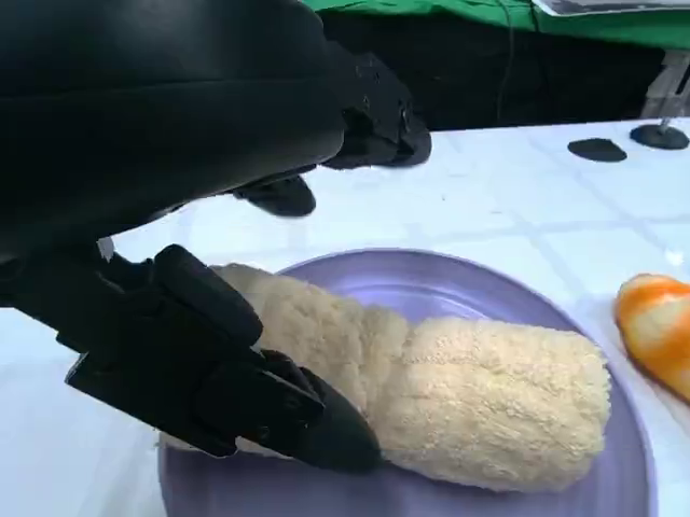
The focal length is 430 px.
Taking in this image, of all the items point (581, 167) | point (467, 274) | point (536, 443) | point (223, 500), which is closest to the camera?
point (536, 443)

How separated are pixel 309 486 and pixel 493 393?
89mm

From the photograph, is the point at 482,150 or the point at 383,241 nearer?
the point at 383,241

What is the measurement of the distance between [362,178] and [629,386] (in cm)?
28.1

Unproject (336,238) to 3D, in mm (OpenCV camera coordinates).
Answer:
(-11, -17, 333)

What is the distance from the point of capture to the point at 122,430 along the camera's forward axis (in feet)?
0.665

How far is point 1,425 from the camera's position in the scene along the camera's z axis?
0.674ft

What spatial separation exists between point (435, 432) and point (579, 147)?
1.429 ft

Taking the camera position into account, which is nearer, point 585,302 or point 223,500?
point 223,500

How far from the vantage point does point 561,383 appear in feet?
0.467

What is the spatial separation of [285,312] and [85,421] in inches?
5.22

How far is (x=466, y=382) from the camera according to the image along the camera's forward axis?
0.146m

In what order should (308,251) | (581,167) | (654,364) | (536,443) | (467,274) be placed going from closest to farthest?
(536,443) → (654,364) → (467,274) → (308,251) → (581,167)

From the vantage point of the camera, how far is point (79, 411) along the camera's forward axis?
0.211m

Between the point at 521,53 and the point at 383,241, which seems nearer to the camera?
the point at 383,241

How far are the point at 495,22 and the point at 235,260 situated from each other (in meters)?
0.631

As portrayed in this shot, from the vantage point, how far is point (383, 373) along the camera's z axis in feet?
0.506

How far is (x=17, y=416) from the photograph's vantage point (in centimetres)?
21.0

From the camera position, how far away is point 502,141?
48.8 centimetres

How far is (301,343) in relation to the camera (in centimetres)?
15.3

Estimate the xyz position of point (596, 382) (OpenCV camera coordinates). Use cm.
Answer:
(8.3, 4.2, 14.3)

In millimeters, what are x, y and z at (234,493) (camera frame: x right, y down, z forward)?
(-48, 96, 173)

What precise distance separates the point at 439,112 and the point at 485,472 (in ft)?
2.422
